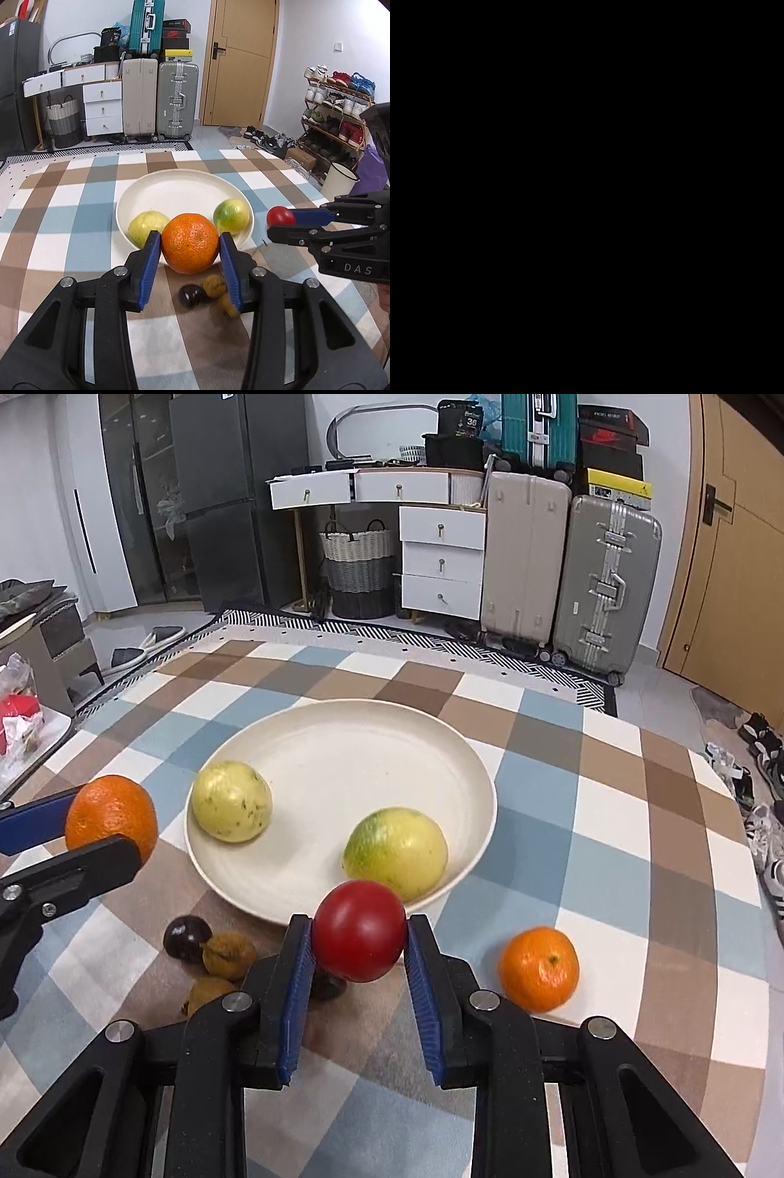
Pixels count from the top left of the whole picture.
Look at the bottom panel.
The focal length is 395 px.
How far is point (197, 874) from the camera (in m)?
0.278
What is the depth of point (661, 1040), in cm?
16.7
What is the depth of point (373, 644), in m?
1.757
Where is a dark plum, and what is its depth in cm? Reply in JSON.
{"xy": [187, 938], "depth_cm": 21.5}
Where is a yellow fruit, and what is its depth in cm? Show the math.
Location: (232, 803)
Edges: (221, 842), (241, 762)
Size in pixels = √((241 − 221)² + (842 − 762)²) = 82 px
True size ≈ 5.7 cm
Depth = focal length × true size ÷ size in pixels = 395 × 5.7 ÷ 82 = 27.5 cm
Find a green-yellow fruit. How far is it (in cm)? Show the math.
Location: (396, 851)
Edges: (353, 830), (445, 872)
Size in pixels = √((445 − 353)² + (872 − 830)²) = 101 px
True size ≈ 5.9 cm
Depth = focal length × true size ÷ size in pixels = 395 × 5.9 ÷ 101 = 23.1 cm
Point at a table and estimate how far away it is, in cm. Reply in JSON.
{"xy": [628, 837], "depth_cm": 27.3}
